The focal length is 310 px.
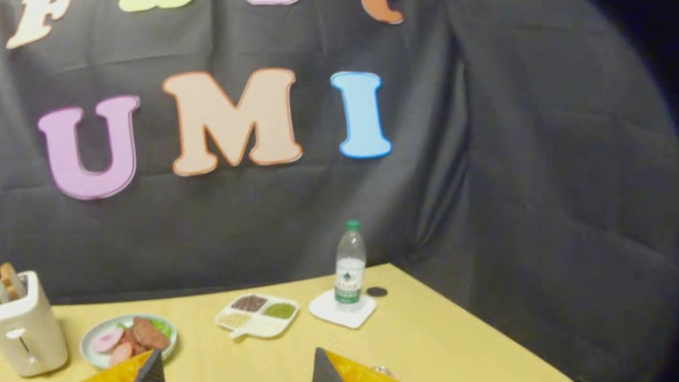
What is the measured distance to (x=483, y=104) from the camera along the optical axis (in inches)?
38.89

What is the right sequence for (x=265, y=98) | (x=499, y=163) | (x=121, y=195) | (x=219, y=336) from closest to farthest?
(x=219, y=336) → (x=121, y=195) → (x=265, y=98) → (x=499, y=163)

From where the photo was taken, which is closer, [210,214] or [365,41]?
[210,214]

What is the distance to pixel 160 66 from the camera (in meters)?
0.656

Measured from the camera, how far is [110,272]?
2.108 ft

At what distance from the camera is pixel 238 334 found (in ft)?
1.754

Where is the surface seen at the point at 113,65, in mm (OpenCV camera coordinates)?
(-539, -418, 599)

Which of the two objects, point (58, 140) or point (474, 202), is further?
point (474, 202)

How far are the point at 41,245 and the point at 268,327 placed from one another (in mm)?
682

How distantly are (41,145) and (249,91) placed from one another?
59.0 centimetres

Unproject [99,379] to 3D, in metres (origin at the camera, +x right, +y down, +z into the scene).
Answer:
(-0.083, 0.078, 0.067)

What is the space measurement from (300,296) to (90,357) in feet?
1.777

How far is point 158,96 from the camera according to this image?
0.664m

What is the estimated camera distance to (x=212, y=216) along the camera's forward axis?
0.755 meters

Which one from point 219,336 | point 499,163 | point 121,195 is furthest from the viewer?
point 499,163

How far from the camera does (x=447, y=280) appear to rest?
1065 mm

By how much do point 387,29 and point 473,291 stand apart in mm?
1066

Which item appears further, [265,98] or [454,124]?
[454,124]

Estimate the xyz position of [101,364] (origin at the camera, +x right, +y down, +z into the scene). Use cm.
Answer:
(-40.0, 34.7, 34.3)

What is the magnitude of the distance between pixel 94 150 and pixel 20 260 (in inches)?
17.75

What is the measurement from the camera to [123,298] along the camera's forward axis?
659 millimetres

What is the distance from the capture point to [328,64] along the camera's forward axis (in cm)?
85.0

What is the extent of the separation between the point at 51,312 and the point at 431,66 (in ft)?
4.289
